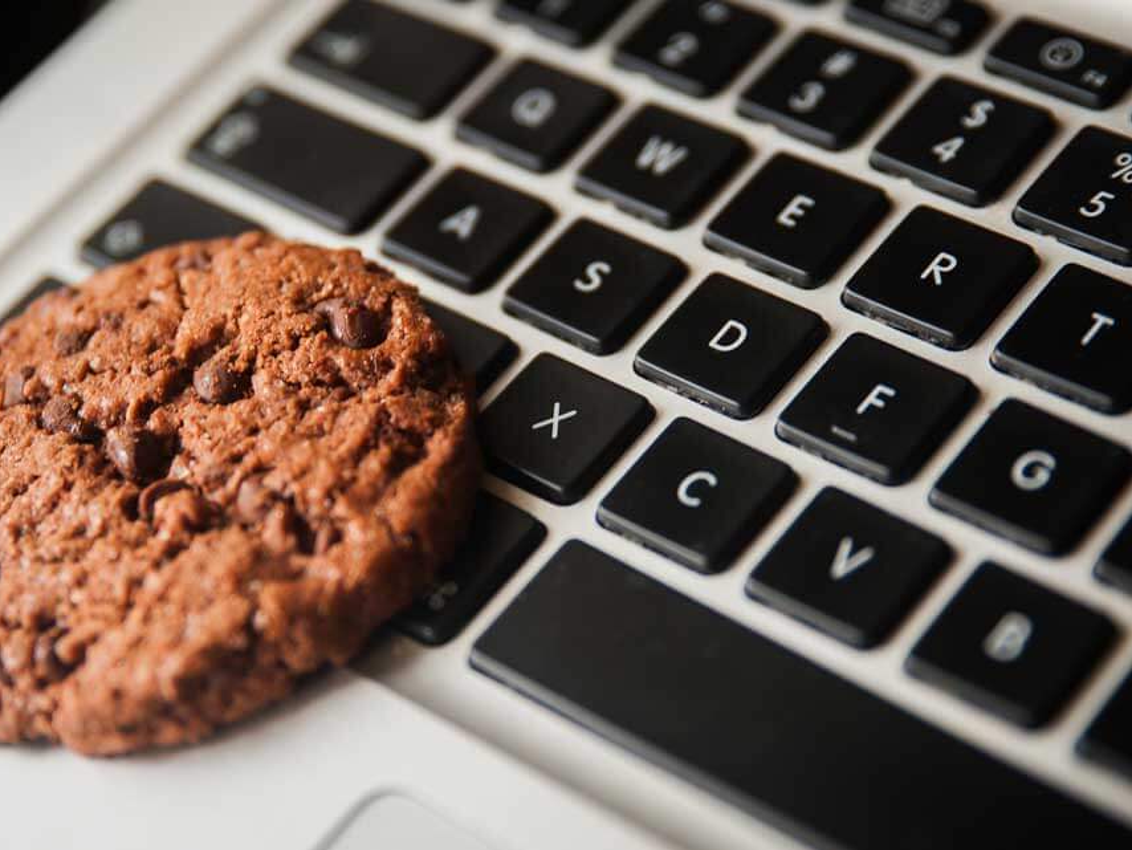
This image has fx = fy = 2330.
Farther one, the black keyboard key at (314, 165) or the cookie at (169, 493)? The black keyboard key is farther.
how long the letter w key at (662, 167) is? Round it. About 2cm, I think.
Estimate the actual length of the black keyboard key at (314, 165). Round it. My estimate is 3cm.
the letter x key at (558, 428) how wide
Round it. Probably around 2cm.
